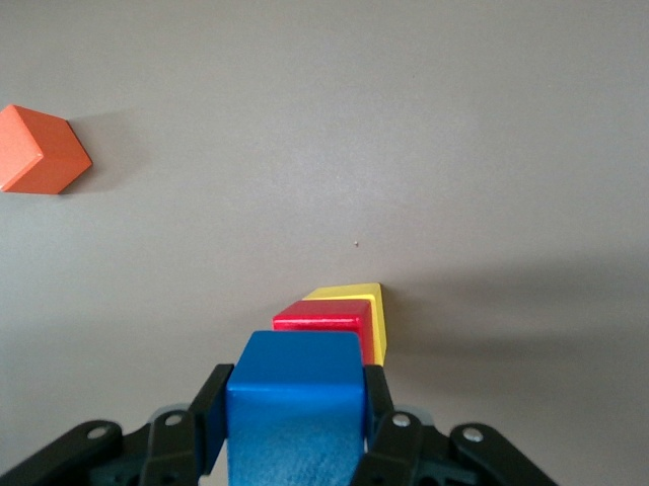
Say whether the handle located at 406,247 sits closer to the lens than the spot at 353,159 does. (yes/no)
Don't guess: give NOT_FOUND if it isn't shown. NOT_FOUND
Is the spot at 439,383 or is the spot at 390,442 the farther one from the camera? Answer in a sentence. Comparing how far the spot at 439,383 and the spot at 390,442 are from the camera, the farther is the spot at 439,383.
Give the pixel coordinates of a red block. Don't guess: give NOT_FOUND if it isn't shown. 327,316
How far from the camera would you say the spot at 417,225 is? Roughly is fine. Answer in a sentence. Measured from the camera, the spot at 417,225 is 29 centimeters away.
i need the depth for the blue block
Roughly is fine. Answer in a sentence. Don't guess: give NOT_FOUND if it isn't shown. Along the camera's viewing axis, the blue block is 14 centimeters out.
How far away from the viewer does the yellow cube sit? Roughly is fine. Answer in a sentence. Don't guess: give NOT_FOUND if it isn't shown. The estimated depth of the yellow cube from the camera is 26 centimeters.
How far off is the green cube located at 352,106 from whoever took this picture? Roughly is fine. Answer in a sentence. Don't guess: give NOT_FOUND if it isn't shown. NOT_FOUND
